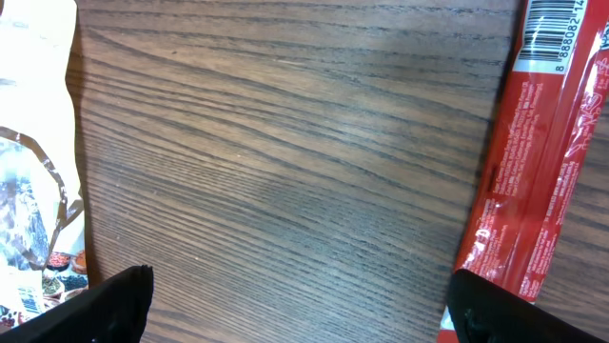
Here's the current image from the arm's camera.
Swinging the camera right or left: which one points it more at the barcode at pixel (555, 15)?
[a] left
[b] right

b

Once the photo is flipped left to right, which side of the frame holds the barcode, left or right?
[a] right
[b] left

b

